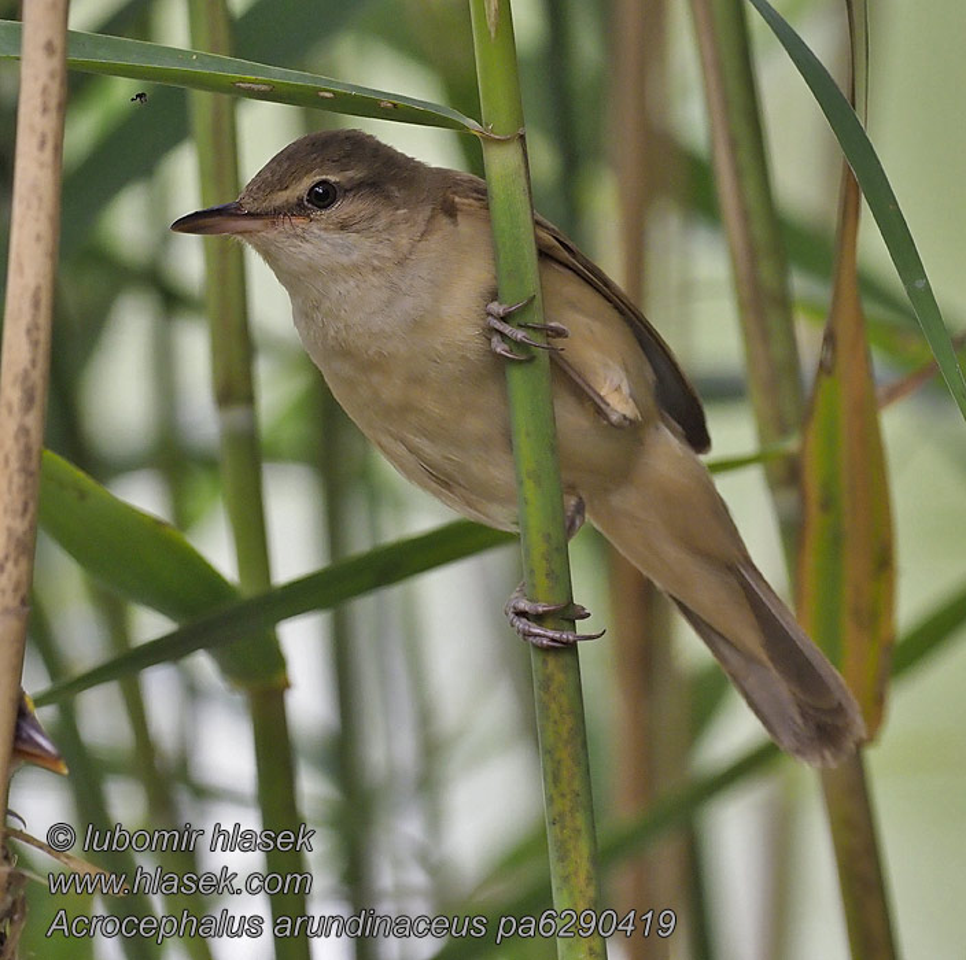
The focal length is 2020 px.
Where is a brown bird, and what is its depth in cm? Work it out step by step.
Pixel: (452, 399)
Edges: (276, 158), (863, 728)
Size in pixels = sqrt((863 - 276)^2 + (728 - 158)^2) = 818 px
Actual size: about 16.0 cm
Distance from the camera = focal length * actual size / size in pixels = 2020 * 16.0 / 818 = 39.5 cm
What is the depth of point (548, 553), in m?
0.30
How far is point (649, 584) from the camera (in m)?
0.43
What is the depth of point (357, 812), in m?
0.41
